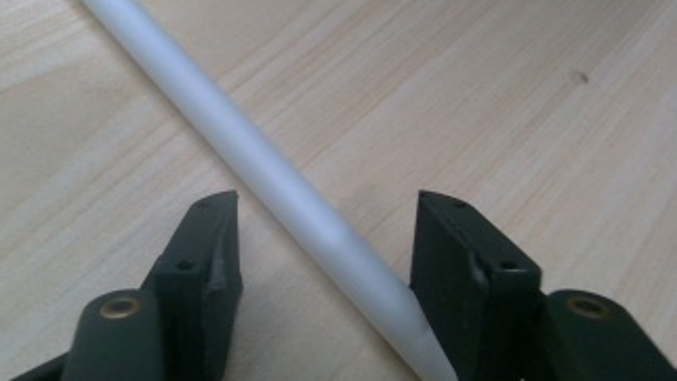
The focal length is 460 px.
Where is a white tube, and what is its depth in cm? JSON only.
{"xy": [312, 222], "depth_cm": 11.7}
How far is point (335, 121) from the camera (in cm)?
13.6
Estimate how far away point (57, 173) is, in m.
0.117
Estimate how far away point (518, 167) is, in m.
0.137
